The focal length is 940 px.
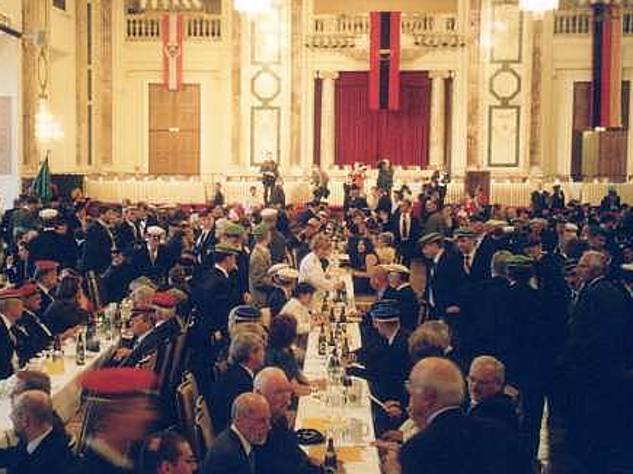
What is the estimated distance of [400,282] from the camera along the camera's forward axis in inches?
310

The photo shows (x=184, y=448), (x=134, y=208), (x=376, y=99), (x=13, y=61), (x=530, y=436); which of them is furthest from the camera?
(x=376, y=99)

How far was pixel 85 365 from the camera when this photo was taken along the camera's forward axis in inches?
275

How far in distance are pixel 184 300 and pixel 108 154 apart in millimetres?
17901

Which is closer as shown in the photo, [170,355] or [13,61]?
[170,355]

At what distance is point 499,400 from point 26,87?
665 inches

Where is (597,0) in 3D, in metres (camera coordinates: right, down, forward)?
(7.16, -6.04, 24.39)

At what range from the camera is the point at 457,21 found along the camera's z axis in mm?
24408

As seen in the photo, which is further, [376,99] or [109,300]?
[376,99]

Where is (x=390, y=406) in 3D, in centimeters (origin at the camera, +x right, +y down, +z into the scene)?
(43, 98, 546)

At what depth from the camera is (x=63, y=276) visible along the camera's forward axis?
8.39 m

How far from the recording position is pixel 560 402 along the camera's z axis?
28.0ft

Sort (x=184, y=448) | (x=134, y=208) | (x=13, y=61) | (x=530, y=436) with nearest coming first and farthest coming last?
(x=184, y=448)
(x=530, y=436)
(x=134, y=208)
(x=13, y=61)

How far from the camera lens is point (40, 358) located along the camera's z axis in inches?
277

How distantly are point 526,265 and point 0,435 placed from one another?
4168mm

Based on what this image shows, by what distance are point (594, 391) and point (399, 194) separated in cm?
995

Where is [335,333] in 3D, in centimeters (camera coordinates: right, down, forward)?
(16, 81, 793)

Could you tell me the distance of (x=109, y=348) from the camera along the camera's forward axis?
7636 mm

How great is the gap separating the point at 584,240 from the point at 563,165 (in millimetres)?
15337

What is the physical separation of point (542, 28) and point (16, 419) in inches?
875

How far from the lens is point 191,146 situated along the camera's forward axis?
26314 millimetres

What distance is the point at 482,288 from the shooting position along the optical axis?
26.7 feet

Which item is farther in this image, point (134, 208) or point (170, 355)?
point (134, 208)
